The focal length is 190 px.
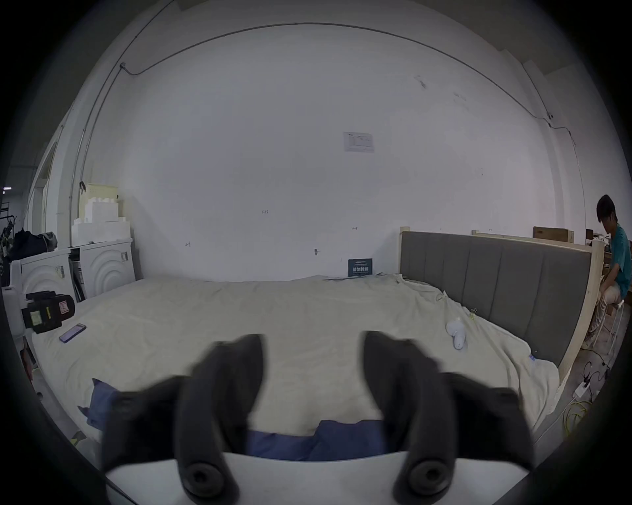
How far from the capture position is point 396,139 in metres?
1.19

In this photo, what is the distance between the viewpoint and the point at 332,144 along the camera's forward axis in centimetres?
117.7

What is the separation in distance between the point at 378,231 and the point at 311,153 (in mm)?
724

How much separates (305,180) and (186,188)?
926 millimetres

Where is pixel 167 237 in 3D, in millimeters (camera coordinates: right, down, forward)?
(-1197, -125, 1197)

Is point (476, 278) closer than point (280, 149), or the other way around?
point (476, 278)

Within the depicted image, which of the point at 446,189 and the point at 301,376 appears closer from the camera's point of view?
the point at 301,376

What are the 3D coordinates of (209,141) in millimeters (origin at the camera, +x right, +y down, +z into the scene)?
(-815, -852, 1118)

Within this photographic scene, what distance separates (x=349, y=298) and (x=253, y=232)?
2.579ft

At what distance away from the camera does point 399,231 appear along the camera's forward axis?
127.9 cm

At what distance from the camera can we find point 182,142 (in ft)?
3.60

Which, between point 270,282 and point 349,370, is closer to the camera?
point 349,370

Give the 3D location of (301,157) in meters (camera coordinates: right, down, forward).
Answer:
(-0.101, -0.660, 1.180)

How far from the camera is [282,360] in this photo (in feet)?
1.43

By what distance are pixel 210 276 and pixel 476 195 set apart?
2398 millimetres

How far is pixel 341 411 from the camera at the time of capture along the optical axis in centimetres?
27.9

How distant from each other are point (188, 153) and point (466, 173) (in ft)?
7.83

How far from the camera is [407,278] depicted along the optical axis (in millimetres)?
1050

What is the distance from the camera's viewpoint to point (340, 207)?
1.24 m

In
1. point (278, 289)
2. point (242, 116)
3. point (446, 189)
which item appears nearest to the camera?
point (278, 289)

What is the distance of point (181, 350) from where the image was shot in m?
0.41

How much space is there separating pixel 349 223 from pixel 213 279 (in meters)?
1.07

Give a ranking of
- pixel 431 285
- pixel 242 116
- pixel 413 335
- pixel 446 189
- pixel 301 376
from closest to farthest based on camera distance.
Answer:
pixel 301 376 < pixel 413 335 < pixel 431 285 < pixel 242 116 < pixel 446 189
